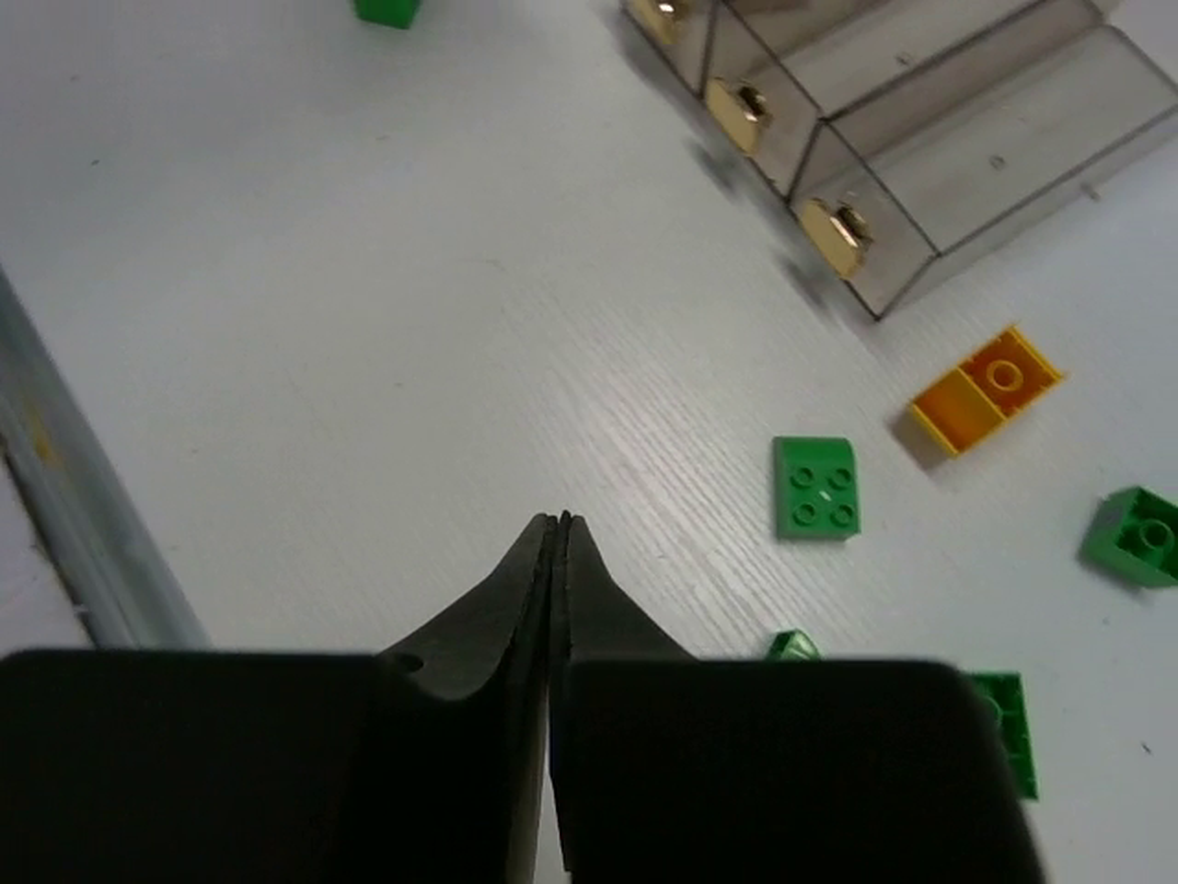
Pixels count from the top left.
> Which way, right or left, should you tell someone standing in front of the camera and facing it to turn so the orange lego at (983, 395) is straight ahead?
[A] left [B] right
[A] left
> For a person standing where the camera is and facing the same way, which hand, right or left, is farther from the orange lego at (983, 395)?
[A] right [B] left
[B] left
